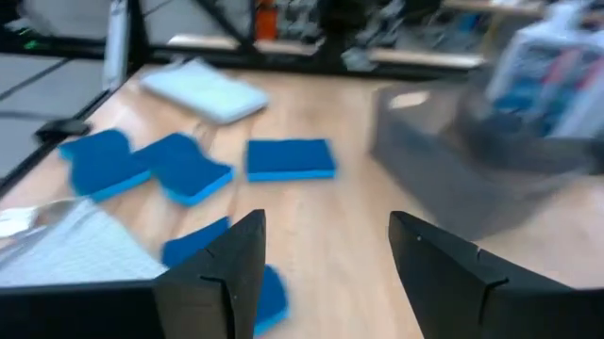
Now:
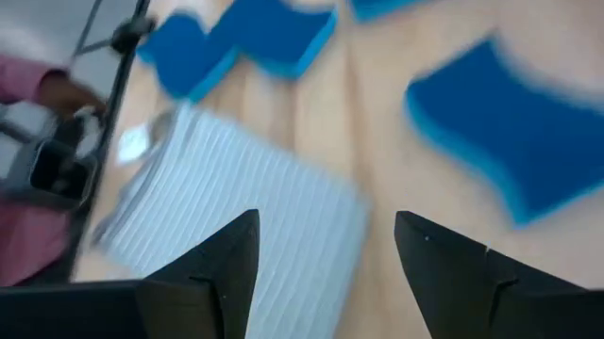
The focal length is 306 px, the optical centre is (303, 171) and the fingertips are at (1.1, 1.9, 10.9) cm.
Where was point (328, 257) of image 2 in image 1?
out of view
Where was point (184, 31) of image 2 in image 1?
[113, 145]
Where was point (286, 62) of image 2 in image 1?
[185, 193]
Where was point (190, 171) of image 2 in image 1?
[64, 256]
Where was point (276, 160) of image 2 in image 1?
[146, 263]
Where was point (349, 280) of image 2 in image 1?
out of view
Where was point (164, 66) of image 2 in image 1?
[81, 166]
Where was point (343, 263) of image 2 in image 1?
out of view
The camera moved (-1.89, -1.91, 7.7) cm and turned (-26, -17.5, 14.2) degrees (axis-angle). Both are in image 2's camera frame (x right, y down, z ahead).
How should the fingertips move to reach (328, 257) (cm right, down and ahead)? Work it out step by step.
Same point in image 1: out of view, so can't triangulate
Depth ≈ 15.5 cm
Right of the camera = (x - centre x) × depth / focal length = (328 - 303) × 15.5 / 306 = 1.3 cm
Down from the camera = (y - centre y) × depth / focal length = (257 - 171) × 15.5 / 306 = 4.4 cm
Offset = (right, down, depth) - fingertips = (1.3, 4.4, 15.5) - (1.1, 1.9, 10.9) = (0.2, 2.5, 4.6) cm
Would the fingertips close on that exact spot? no
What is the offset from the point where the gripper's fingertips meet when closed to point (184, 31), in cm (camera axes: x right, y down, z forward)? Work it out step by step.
Same point in image 1: (113, 145)
Lens distortion: small, but the shift is too small to rely on once the turn is undone
Depth ≈ 28.8 cm
Right of the camera ≈ -11.4 cm
Down from the camera ≈ -13.3 cm
Offset = (right, down, depth) - fingertips = (-11.4, -13.3, 28.8) - (1.1, 1.9, 10.9) = (-12.5, -15.2, 17.9) cm
Would the fingertips close on that exact spot? no
